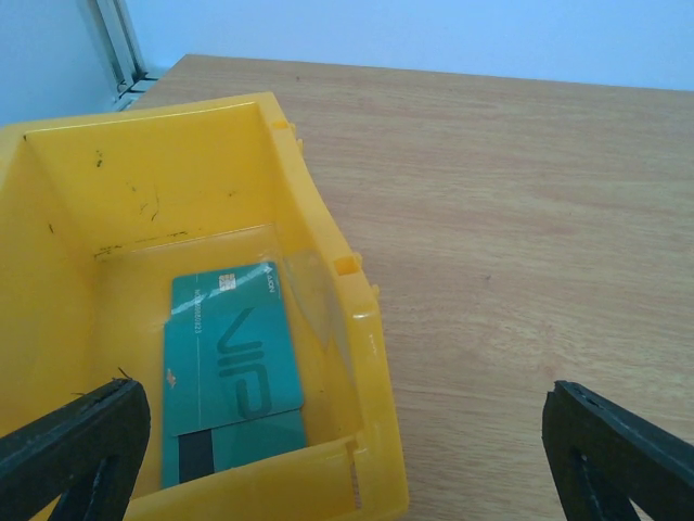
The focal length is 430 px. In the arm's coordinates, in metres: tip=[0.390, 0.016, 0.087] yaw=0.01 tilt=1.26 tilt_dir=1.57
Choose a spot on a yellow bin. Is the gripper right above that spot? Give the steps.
Yellow bin: at (121, 203)
Spot straight below the gripper: (342, 464)
Error right in the picture ~ -0.114 m
Error up in the picture ~ 0.125 m
Picture right, in the arm's axes = (cos(yaw), sin(yaw)) = (cos(0.01), sin(0.01)) = (1.000, 0.010)
Picture up, in the arm's axes = (-sin(yaw), cos(yaw)) = (-0.010, 1.000)
Move = error right * picture right + error up * picture up = -0.114 * (1.000, 0.010) + 0.125 * (-0.010, 1.000) = (-0.115, 0.124) m
Goal = tip + move = (0.390, 0.016) + (-0.115, 0.124) = (0.275, 0.140) m
Distance to move = sqrt((-0.115)**2 + 0.124**2) = 0.169 m
Lined up (within 0.02 m)? 0.169 >= 0.02, so no
